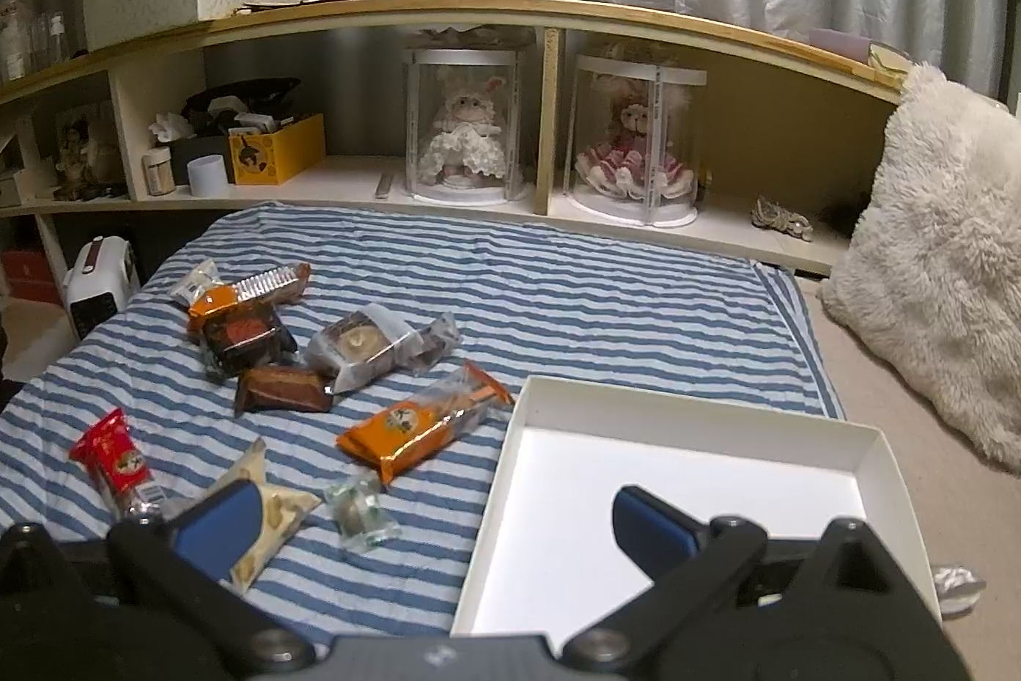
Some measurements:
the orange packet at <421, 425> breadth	0.05 m
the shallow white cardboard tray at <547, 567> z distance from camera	0.34 m
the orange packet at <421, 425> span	0.13 m
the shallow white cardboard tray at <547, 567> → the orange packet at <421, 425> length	0.14 m
